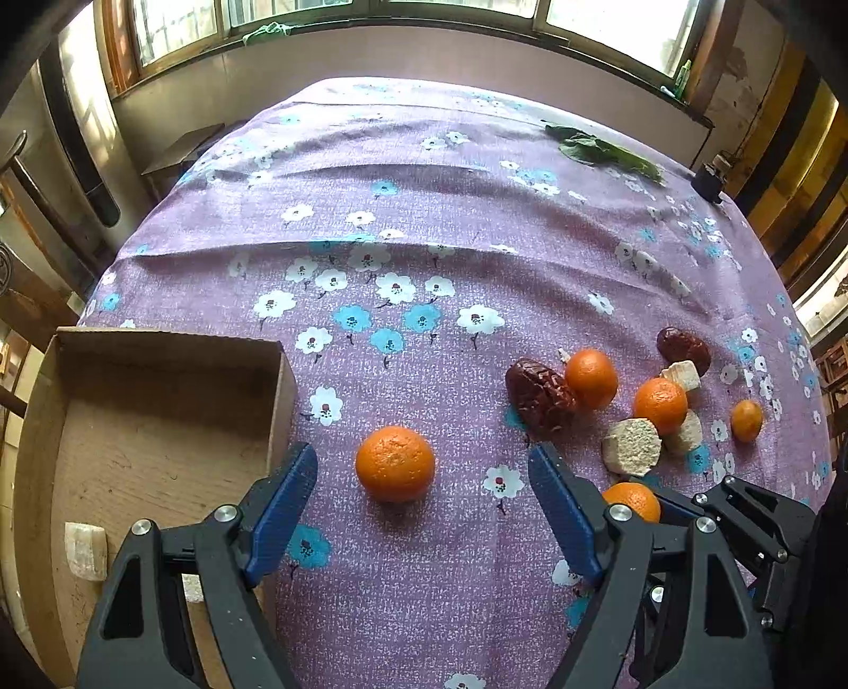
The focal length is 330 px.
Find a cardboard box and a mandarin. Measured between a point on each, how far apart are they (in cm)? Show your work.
Cardboard box: at (158, 349), depth ≈ 14.0 cm
Mandarin: at (395, 464), depth ≈ 13.0 cm
Gap across the image ≈ 14.7 cm
Depth gap = 14.0 − 13.0 = 1.0 cm
Straight-line distance = √(gap across the image² + depth gap²) = √(14.7² + 1.0²) = 14.7 cm
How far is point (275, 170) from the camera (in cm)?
26.6
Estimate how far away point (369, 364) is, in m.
0.18
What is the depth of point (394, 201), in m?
0.25
